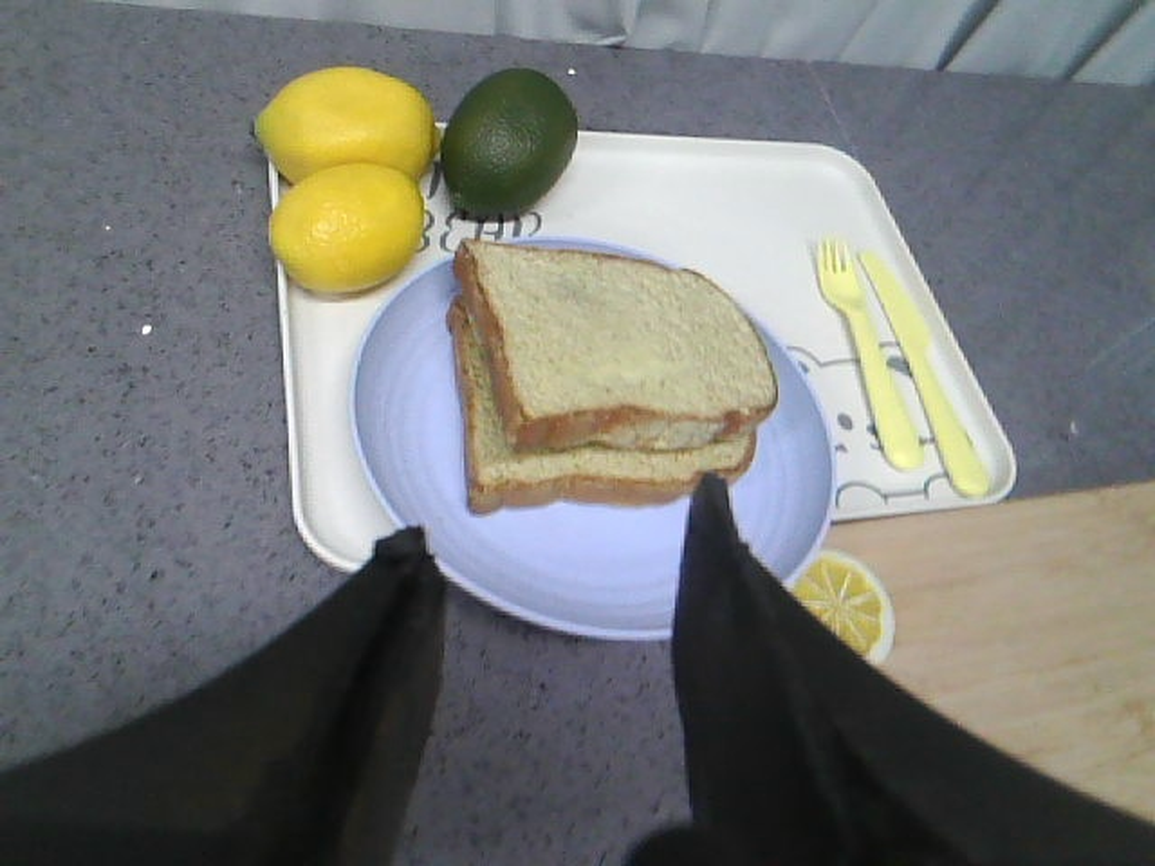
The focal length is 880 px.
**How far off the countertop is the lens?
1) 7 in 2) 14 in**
2

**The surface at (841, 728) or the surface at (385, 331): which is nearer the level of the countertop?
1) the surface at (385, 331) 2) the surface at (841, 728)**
1

